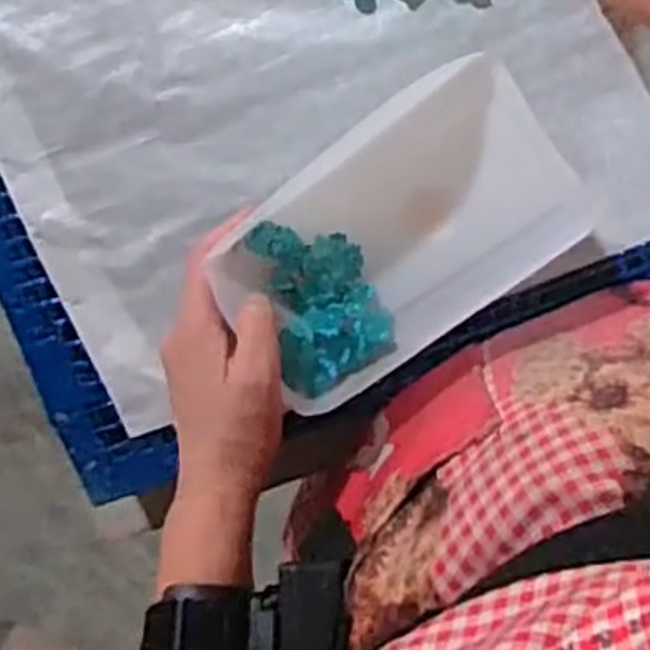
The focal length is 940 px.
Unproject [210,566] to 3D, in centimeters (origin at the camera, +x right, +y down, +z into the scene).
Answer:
(-5.0, 10.6, 44.8)

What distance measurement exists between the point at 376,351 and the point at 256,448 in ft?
0.274

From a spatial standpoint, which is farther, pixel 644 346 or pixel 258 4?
pixel 258 4

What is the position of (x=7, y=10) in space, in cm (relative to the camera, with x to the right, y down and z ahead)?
(-17.1, -17.0, 50.2)

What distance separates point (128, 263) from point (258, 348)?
4.42 inches

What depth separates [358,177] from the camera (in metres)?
0.477

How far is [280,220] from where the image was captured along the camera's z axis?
496mm

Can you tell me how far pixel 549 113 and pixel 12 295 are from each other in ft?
1.024

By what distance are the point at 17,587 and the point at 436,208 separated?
1030 mm

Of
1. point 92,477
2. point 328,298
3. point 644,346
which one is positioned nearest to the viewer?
point 644,346

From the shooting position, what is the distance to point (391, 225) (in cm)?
48.2

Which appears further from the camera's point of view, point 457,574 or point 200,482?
point 200,482

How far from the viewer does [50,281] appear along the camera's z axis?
53.3cm

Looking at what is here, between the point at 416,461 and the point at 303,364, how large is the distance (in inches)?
3.61

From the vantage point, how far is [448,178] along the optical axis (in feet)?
1.527

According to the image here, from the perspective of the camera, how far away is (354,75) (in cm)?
49.8

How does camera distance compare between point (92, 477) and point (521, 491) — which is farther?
point (92, 477)

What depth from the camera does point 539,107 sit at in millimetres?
504

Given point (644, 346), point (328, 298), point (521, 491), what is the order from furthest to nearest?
point (328, 298), point (644, 346), point (521, 491)

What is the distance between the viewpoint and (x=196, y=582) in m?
0.446

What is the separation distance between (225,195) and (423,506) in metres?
0.205

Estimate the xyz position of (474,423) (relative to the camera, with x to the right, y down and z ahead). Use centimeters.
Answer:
(6.7, 4.2, 42.5)

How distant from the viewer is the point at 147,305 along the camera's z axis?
20.88 inches
